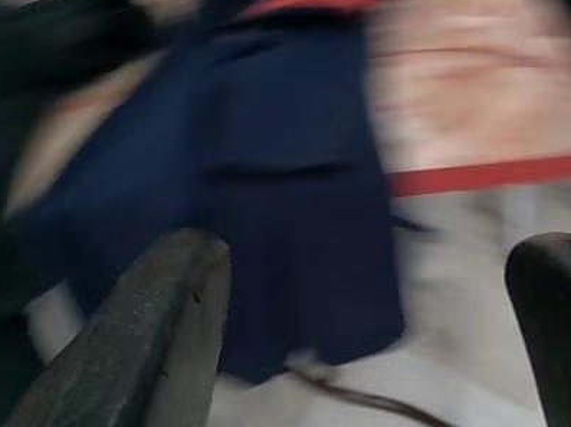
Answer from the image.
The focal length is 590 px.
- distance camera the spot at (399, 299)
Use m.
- about 0.356 meters
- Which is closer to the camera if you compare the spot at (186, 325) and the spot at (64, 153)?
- the spot at (186, 325)
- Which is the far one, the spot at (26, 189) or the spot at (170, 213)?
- the spot at (26, 189)
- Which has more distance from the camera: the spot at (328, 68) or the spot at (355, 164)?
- the spot at (328, 68)
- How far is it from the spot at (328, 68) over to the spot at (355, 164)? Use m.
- about 0.094 meters
